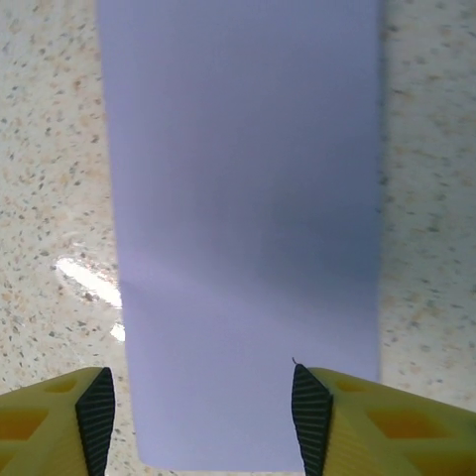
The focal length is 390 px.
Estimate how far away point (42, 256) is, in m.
0.185
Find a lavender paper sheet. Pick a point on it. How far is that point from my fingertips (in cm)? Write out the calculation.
Where the fingertips would meet: at (203, 386), depth ≈ 9.3 cm
Lavender paper sheet: at (243, 101), depth ≈ 15.3 cm
Forward = object depth − fingertip depth = 15.3 − 9.3 = 6.0 cm
Right of the fingertips ≈ 1.7 cm
Down from the fingertips ≈ -9.0 cm
Distance = √(forward² + right² + down²) = √(6.0² + 1.7² + (-9.0)²) = 10.9 cm
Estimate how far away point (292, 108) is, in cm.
14.8
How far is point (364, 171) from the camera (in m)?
0.144
